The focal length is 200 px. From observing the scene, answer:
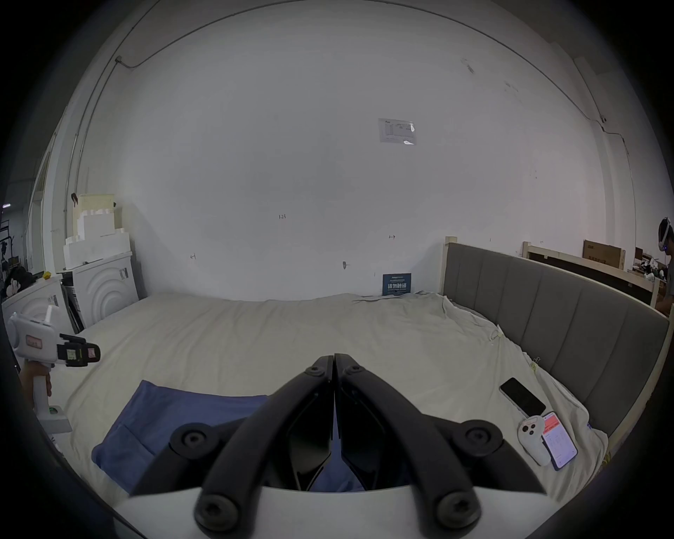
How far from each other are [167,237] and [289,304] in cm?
101.8

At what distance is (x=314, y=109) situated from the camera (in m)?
0.91

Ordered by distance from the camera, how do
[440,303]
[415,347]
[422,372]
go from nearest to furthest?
[422,372], [415,347], [440,303]

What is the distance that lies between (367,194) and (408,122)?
54.6cm

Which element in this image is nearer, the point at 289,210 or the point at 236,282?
the point at 289,210

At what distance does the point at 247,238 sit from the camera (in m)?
1.08

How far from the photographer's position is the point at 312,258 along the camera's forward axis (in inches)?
43.86

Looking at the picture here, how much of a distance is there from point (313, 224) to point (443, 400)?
984mm

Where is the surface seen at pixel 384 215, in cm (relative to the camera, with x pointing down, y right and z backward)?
(-30.3, 26.2, -107.3)

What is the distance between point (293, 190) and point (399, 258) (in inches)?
28.40

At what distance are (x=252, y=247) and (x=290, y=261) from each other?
0.807ft

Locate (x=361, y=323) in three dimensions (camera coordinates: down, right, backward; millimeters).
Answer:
(218, 98, -794)

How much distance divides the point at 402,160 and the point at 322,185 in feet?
1.60

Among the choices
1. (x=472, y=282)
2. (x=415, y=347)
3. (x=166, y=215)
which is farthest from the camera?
(x=166, y=215)

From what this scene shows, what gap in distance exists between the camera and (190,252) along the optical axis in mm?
1081

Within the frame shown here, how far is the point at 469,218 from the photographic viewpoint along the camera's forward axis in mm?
1081

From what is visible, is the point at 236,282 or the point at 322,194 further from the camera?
the point at 236,282

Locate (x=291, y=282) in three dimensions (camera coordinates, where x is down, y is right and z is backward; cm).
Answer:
(7.3, -26.5, -114.1)

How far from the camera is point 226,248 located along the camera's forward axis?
3.559 feet

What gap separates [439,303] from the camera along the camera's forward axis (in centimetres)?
91.7

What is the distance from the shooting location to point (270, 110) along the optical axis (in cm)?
90.2

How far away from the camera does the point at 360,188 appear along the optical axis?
1.04m

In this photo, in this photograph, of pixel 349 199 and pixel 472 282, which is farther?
pixel 349 199
